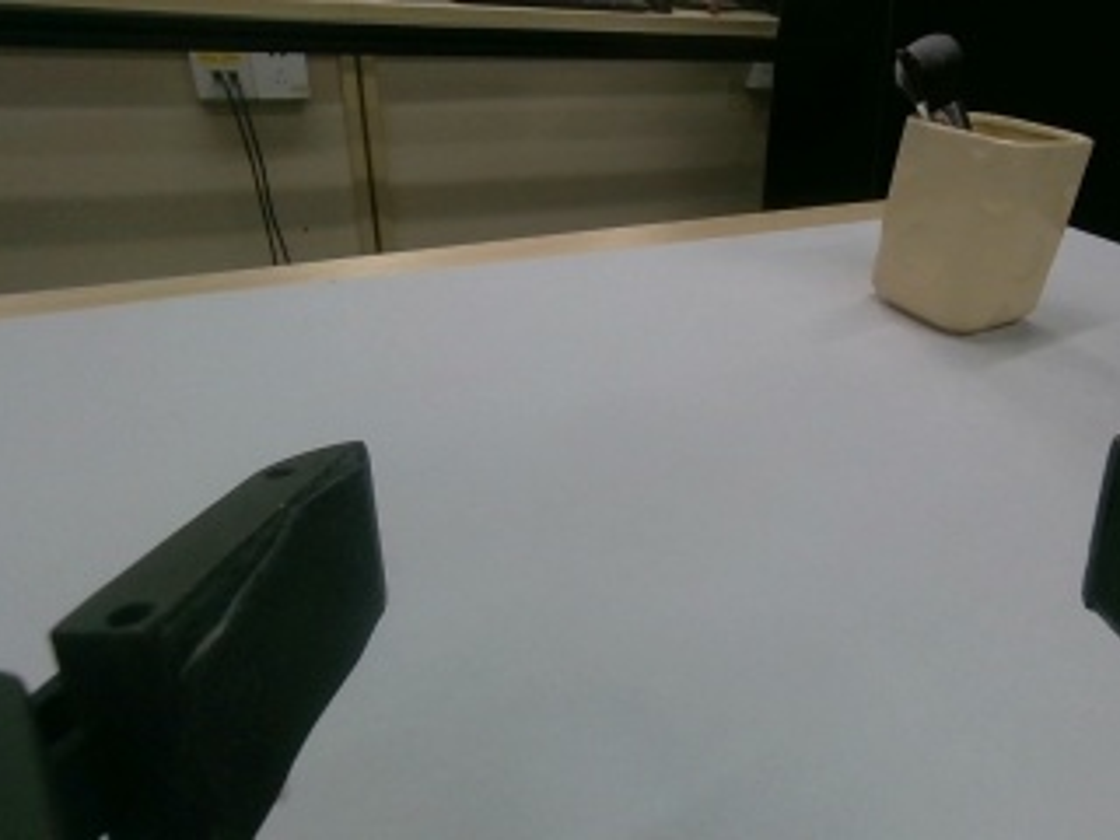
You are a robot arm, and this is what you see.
The real-world width of the cream square cup at [985, 183] is close to 99 millimeters.
